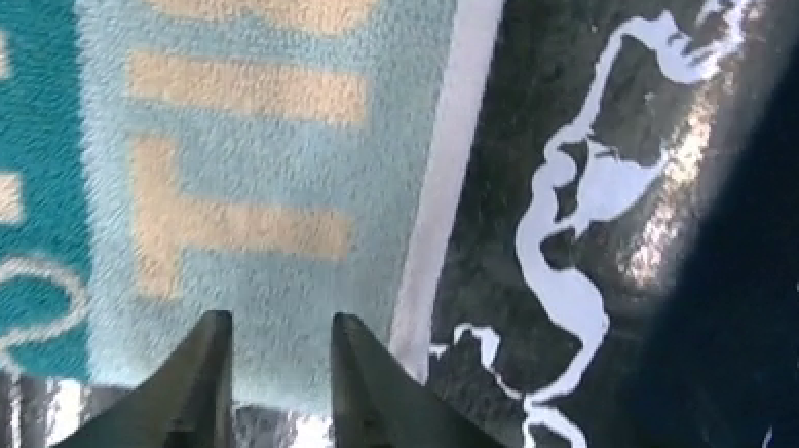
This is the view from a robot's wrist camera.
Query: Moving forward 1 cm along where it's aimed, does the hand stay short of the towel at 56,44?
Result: Yes.
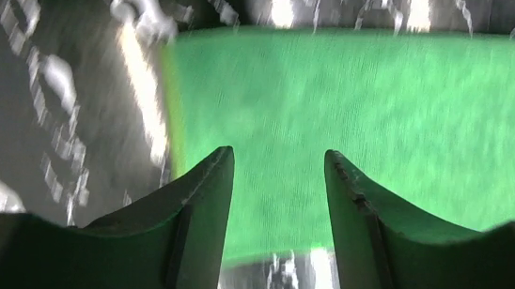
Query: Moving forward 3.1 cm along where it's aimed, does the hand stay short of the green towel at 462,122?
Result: Yes.
